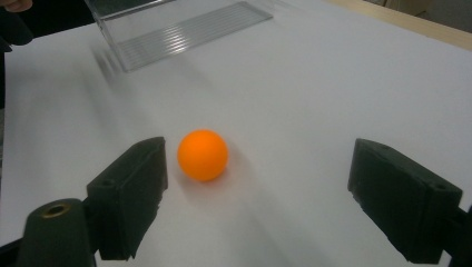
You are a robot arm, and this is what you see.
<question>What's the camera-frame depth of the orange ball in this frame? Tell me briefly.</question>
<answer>Estimated at 179 mm.</answer>
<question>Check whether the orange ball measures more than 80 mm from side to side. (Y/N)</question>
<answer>N</answer>
